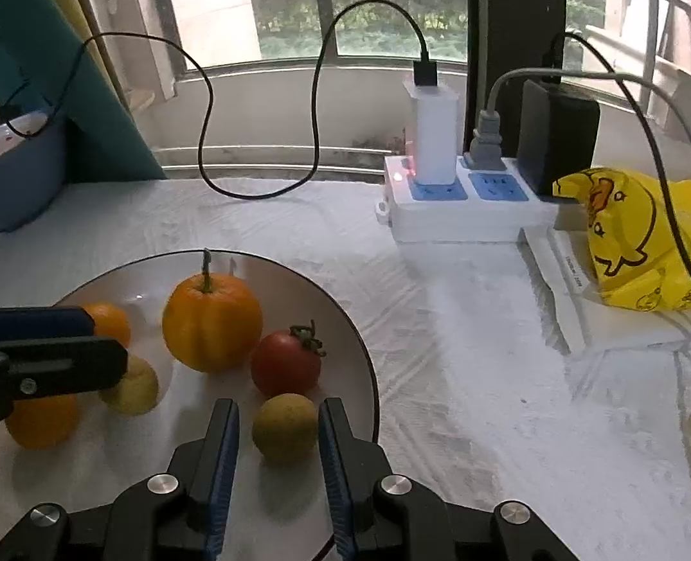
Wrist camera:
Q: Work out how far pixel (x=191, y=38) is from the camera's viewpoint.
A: Somewhere near 157.3 cm.
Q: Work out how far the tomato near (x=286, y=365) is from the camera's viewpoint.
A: Somewhere near 14.2 cm.
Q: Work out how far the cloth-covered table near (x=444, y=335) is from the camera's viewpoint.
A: Somewhere near 18.3 cm.
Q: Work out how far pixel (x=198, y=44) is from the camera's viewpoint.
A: Somewhere near 159.8 cm.
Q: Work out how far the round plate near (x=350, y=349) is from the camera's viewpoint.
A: Somewhere near 14.6 cm.
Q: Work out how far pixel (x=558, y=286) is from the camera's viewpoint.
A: Somewhere near 18.2 cm.
